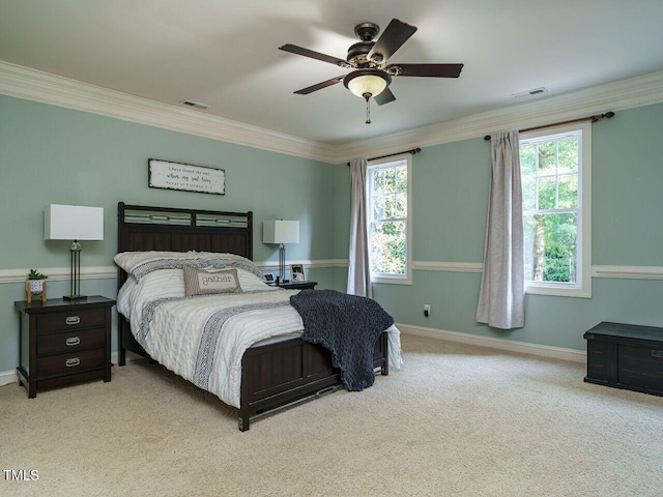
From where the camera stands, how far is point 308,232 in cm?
601

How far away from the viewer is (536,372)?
3768 millimetres

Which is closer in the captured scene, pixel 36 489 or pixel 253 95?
pixel 36 489

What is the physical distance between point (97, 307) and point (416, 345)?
331 centimetres

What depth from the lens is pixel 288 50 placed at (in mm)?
2484

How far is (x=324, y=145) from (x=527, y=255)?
3219 mm

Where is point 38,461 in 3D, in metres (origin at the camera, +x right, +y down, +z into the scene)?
(-1.56, 1.13, 2.20)

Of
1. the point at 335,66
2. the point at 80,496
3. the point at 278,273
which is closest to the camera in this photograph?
the point at 80,496

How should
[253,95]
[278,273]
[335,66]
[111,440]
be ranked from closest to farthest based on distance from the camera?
[111,440], [335,66], [253,95], [278,273]

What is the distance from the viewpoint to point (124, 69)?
11.6 ft

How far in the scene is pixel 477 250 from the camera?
486 centimetres

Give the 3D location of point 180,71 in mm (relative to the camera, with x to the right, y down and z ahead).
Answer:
(-1311, -1536, 3586)

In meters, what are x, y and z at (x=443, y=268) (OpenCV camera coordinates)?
(1.40, 0.25, 5.15)

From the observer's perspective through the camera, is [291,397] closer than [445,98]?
Yes

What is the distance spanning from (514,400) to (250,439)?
6.42 feet

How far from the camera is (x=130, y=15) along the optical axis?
8.87 ft

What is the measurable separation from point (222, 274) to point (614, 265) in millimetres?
3728

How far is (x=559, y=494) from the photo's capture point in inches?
74.9

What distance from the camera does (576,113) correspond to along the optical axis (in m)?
4.14

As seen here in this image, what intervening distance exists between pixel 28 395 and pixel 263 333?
2.00m

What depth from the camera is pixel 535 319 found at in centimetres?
439

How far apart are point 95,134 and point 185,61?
1.30 meters

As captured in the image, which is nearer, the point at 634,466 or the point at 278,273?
the point at 634,466
